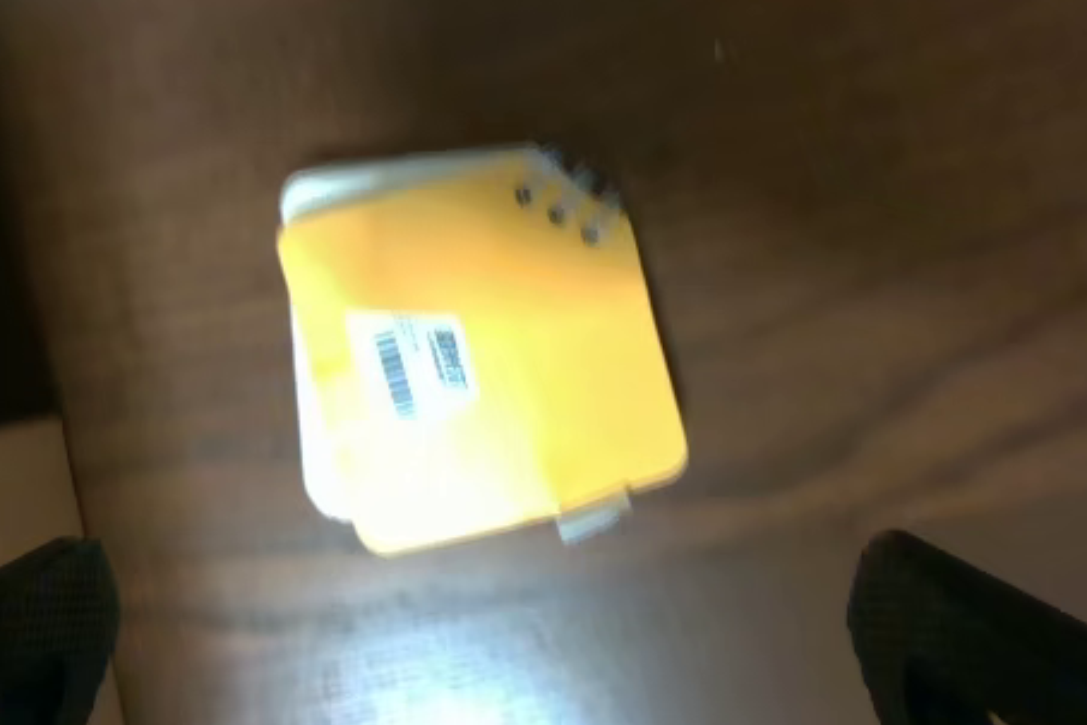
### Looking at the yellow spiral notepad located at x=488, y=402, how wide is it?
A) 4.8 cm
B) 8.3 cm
B

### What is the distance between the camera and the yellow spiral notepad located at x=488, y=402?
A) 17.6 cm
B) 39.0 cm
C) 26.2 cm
A

